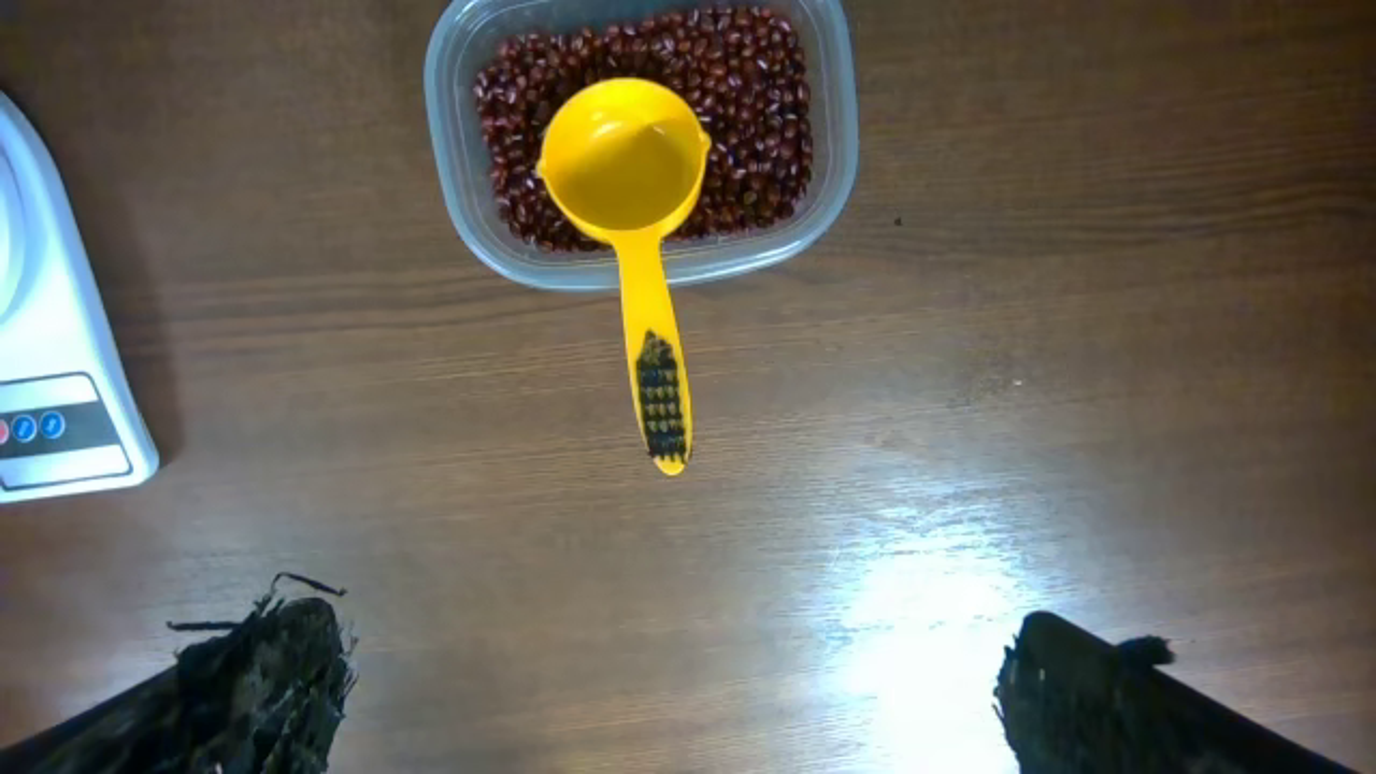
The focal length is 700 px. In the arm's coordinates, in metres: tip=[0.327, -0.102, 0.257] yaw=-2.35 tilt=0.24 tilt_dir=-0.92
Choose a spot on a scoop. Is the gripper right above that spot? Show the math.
Scoop: at (624, 162)
Spot straight below the gripper: (668, 394)
Gap right in the picture ~ -0.018 m
Gap up in the picture ~ 0.088 m
Picture right, in the arm's axes = (cos(yaw), sin(yaw)) = (cos(-2.35), sin(-2.35)) = (-0.703, -0.711)
Picture up, in the arm's axes = (-sin(yaw), cos(yaw)) = (0.711, -0.703)
Move = gap right * picture right + gap up * picture up = -0.018 * (-0.703, -0.711) + 0.088 * (0.711, -0.703) = (0.075, -0.049) m
New position = tip + move = (0.327, -0.102) + (0.075, -0.049) = (0.402, -0.151) m
Distance to move = sqrt(0.075**2 + (-0.049)**2) = 0.090 m
Lined up (within 0.02 m)? 0.090 >= 0.02, so no
